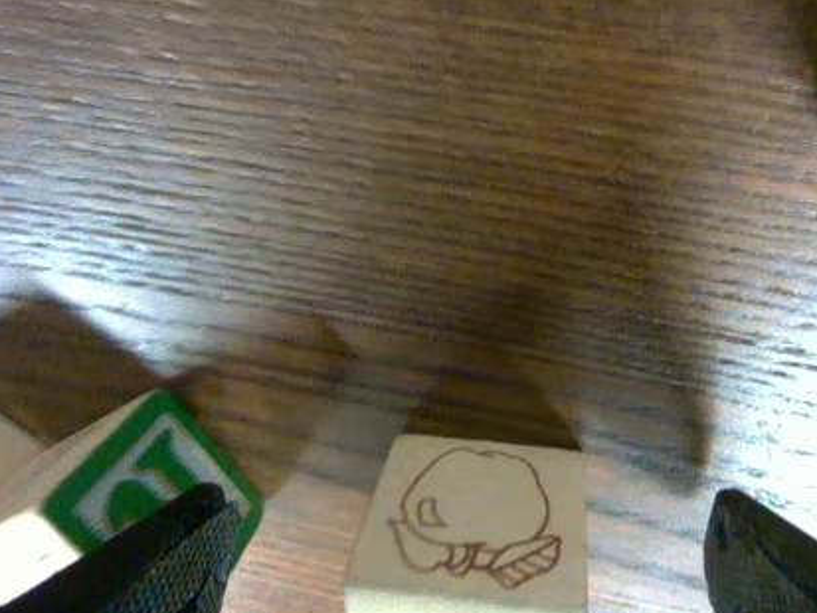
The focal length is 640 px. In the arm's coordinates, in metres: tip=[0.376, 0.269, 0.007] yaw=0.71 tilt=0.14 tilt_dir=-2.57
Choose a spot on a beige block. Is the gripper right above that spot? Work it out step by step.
Beige block: at (467, 556)
Where the gripper would land: (463, 520)
Gap right in the image ≈ 0.002 m
Gap up in the image ≈ 0.006 m, ignoring height (the point only appears below the landing spot because of the viewpoint)
Image right, in the arm's axes = (cos(yaw), sin(yaw)) = (cos(0.71), sin(0.71)) = (0.758, 0.652)
Image up, in the arm's axes = (-sin(yaw), cos(yaw)) = (-0.652, 0.758)
Move = gap right · image right + gap up · image up = 0.002 · (0.758, 0.652) + 0.006 · (-0.652, 0.758) = (-0.002, 0.006) m
Target = tip + move = (0.376, 0.269) + (-0.002, 0.006) = (0.374, 0.275) m
Length of the move = √((-0.002)² + 0.006²) = 0.006 m
Lined up (within 0.02 m)? 0.006 < 0.02, so yes
